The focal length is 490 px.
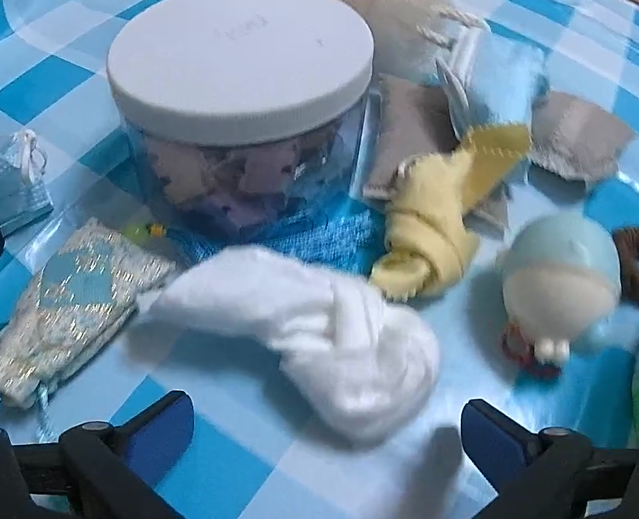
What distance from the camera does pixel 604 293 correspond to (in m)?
0.150

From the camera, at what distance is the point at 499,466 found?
4.22 inches

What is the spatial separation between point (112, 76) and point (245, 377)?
0.375 ft

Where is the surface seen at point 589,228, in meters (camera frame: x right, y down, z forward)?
(0.097, -0.012, 0.160)

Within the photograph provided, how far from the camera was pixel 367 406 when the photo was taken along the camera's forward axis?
5.45 inches

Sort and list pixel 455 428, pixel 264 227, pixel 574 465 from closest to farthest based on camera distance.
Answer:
pixel 574 465, pixel 455 428, pixel 264 227

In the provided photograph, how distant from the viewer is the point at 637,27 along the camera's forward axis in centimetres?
37.9

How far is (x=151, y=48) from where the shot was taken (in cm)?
16.0

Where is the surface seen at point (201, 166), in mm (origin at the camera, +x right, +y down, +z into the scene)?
(-39, -31, 159)

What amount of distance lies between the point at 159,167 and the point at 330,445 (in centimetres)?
11.4

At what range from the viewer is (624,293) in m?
0.192

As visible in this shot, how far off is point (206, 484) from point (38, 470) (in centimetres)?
7.7

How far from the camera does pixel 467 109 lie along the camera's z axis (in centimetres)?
19.8

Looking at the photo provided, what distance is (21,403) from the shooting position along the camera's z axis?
0.437 feet

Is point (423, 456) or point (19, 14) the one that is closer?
point (423, 456)

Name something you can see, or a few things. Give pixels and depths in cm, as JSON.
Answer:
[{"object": "knotted white cloth", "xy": [339, 337], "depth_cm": 15.0}, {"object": "round blue toy", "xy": [558, 278], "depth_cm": 15.4}, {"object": "knotted yellow cloth", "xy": [435, 224], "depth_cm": 17.8}, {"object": "white-lidded jar", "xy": [239, 98], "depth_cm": 14.4}]

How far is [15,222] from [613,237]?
0.274m

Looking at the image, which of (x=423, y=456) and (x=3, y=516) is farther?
(x=423, y=456)
